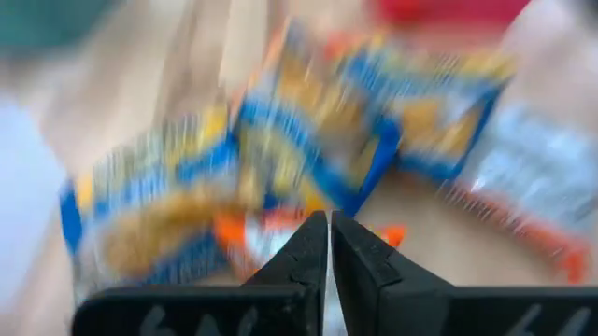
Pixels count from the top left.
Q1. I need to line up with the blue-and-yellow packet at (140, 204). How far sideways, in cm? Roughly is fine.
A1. left by 10

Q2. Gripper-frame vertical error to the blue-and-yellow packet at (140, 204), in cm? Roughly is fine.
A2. down by 2

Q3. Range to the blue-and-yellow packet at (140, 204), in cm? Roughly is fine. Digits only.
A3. 17

